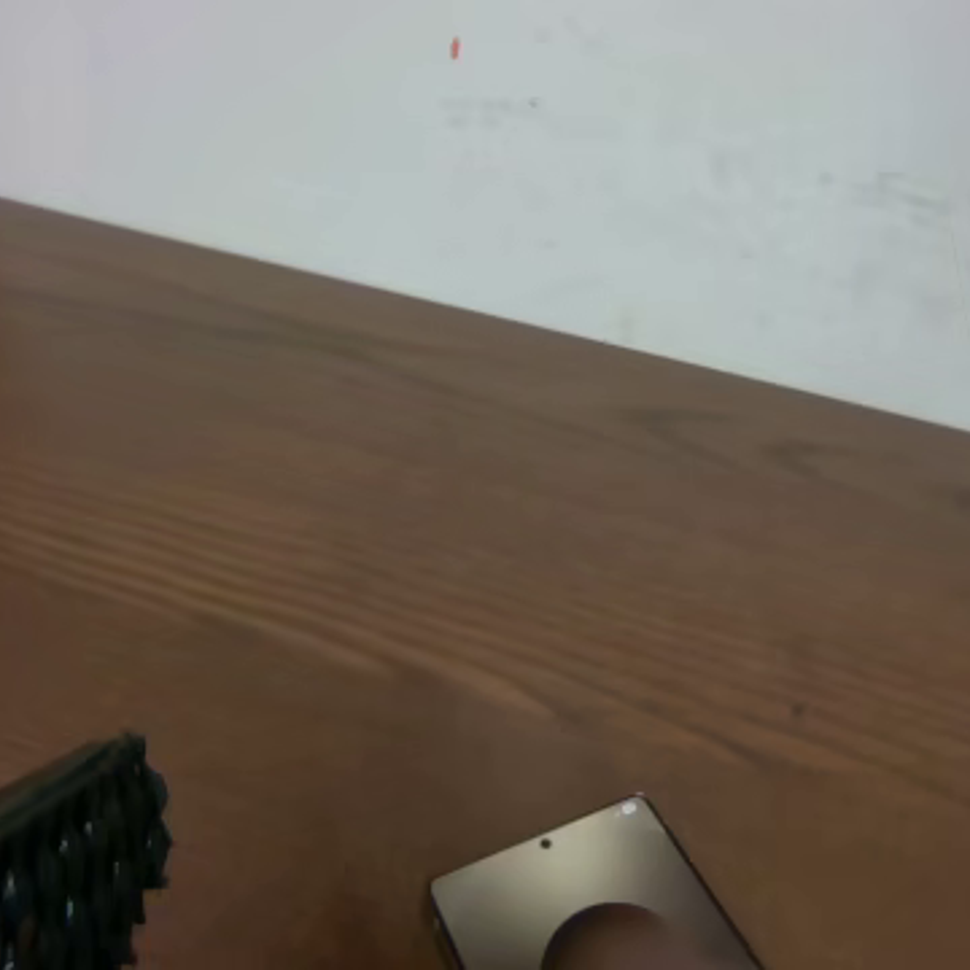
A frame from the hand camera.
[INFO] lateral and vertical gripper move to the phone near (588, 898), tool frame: left by 0.6 centimeters, down by 14.8 centimeters
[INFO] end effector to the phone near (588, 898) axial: 10.5 centimeters
